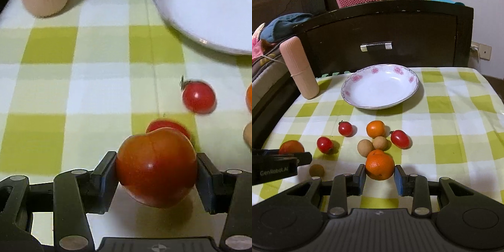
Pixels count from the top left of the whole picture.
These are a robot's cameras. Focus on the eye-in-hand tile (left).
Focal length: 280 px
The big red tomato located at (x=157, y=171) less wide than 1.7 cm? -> No
